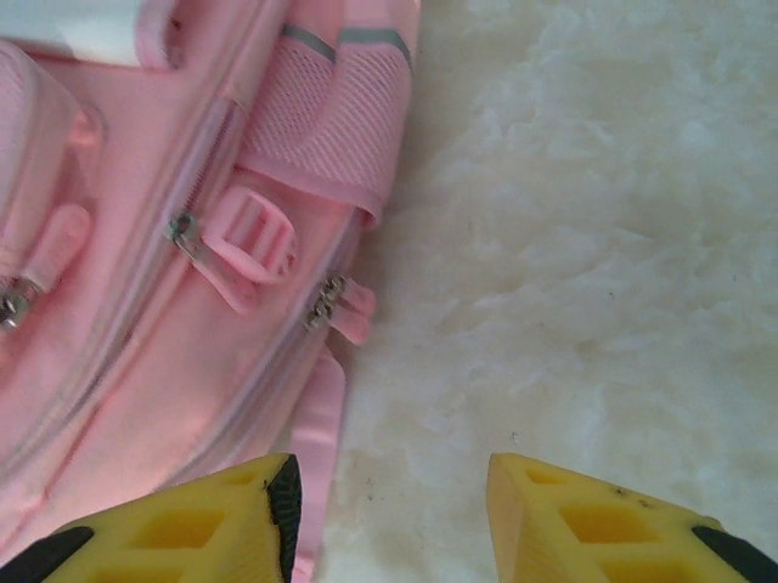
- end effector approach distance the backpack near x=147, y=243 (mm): 84
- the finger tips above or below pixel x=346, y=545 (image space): above
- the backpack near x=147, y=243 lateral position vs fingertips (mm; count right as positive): -85
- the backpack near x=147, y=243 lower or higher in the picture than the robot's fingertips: higher
